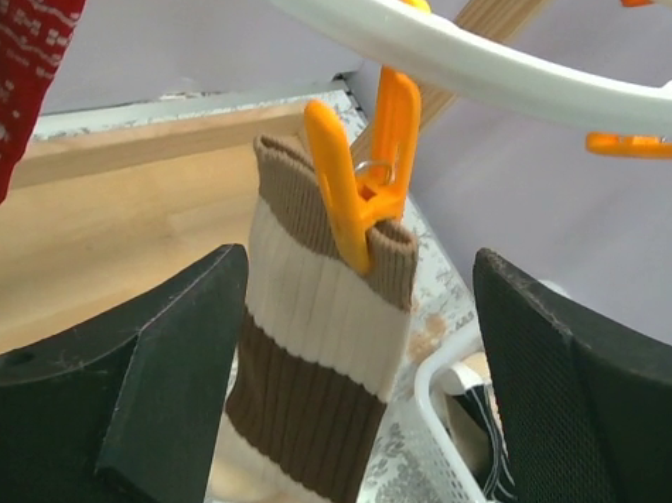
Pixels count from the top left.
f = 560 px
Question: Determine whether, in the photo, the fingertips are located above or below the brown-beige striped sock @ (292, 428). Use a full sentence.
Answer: In the photo, the fingertips are above the brown-beige striped sock @ (292, 428).

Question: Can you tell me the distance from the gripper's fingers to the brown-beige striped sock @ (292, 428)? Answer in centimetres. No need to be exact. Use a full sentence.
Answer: The distance from the fingertips to the brown-beige striped sock @ (292, 428) is 10 centimetres.

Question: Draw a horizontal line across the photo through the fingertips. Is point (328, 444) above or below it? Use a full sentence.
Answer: In the photo, point (328, 444) is below the fingertips.

